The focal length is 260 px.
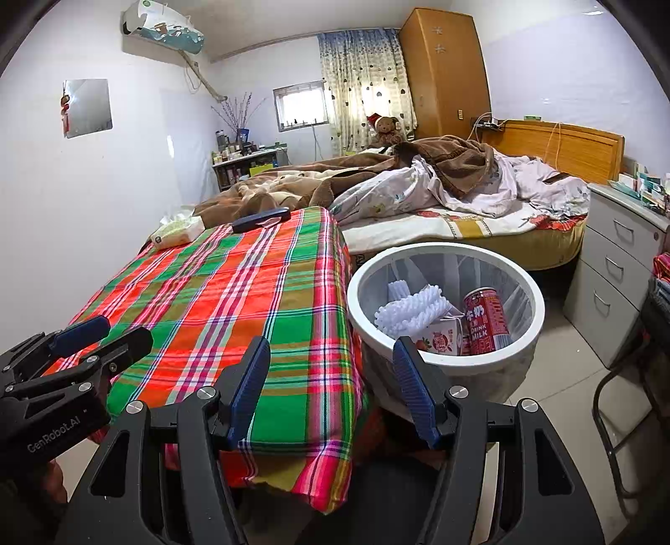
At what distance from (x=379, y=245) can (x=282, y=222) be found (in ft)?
0.957

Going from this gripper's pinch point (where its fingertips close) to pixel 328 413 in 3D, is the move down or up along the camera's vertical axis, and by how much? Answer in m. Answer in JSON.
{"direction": "down", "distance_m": 0.064}

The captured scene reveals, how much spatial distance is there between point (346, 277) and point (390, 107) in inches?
106.22

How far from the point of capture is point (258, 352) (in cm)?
10.1

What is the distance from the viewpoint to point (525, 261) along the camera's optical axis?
69.7 cm

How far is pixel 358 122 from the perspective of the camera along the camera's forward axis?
7.817 ft

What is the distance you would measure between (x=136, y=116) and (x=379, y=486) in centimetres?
215.1

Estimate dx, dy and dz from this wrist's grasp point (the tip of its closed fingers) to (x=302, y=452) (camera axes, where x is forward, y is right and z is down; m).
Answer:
(0.025, -0.020, 0.089)

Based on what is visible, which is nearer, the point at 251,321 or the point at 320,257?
the point at 251,321

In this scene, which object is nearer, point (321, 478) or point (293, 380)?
point (321, 478)

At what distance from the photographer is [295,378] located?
20.7 centimetres

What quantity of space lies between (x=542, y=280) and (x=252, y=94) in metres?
3.077

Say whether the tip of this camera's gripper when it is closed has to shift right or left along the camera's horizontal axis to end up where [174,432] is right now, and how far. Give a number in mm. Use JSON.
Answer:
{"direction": "left", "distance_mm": 49}

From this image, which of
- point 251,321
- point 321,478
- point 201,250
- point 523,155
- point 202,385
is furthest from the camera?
point 523,155

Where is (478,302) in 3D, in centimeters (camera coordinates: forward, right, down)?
(25.9, 17.2, 2.9)

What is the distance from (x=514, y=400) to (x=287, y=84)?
317.2cm

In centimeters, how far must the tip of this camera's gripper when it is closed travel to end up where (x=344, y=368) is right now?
9.4

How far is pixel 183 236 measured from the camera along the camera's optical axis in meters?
0.596

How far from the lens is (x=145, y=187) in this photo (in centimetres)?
137.4

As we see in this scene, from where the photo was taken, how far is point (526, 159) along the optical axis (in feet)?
3.615

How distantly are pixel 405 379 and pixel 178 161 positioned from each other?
2313 mm

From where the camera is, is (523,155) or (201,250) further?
(523,155)

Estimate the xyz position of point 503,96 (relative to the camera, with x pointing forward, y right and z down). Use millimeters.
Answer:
(1291, 1393, -1436)

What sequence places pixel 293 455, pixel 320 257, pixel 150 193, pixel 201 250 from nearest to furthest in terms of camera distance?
1. pixel 293 455
2. pixel 320 257
3. pixel 201 250
4. pixel 150 193

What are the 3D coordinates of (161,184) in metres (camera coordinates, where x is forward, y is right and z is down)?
(1.550, -1.251, -0.700)

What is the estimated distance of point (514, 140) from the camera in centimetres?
129.2

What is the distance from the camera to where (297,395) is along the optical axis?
192 millimetres
